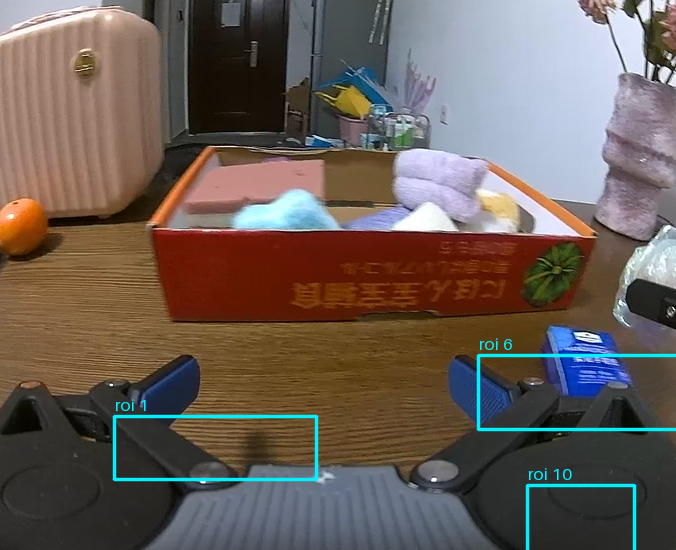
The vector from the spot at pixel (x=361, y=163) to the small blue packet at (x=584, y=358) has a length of 0.32m.
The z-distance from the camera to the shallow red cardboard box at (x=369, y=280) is 0.25m.
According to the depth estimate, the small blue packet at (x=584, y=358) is 0.21m from the camera.
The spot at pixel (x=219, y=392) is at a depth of 0.21m.
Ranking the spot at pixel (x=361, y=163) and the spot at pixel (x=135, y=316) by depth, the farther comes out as the spot at pixel (x=361, y=163).
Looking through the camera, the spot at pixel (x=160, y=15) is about 2.96m away.
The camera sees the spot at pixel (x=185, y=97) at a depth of 4.12m.
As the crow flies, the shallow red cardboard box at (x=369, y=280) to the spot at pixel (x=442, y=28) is 1.90m.
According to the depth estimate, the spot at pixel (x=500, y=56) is 1.18m from the camera.
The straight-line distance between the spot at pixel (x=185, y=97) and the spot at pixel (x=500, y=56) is 4.05m.
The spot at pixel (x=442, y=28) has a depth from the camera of 1.62m.
